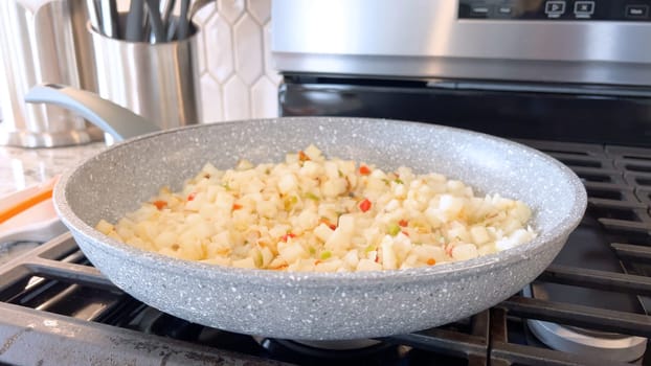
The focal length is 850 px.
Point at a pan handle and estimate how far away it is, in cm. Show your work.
Location: (93, 110)
Opposite edges: (31, 88), (159, 130)
Size in the image = √((159 − 31)² + (130 − 88)²) = 135 px
True size ≈ 10.7 cm
Distance = focal length × true size / size in the image = 850 × 10.7 / 135 = 67.4 cm
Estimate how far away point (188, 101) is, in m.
0.878
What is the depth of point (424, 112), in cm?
79.2
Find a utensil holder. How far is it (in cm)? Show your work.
Location: (150, 77)
Opposite edges: (93, 51), (200, 99)
Size in the image = √((200 − 93)² + (99 − 51)²) = 117 px
True size ≈ 11.6 cm
Distance = focal length × true size / size in the image = 850 × 11.6 / 117 = 84.3 cm
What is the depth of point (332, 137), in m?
0.691
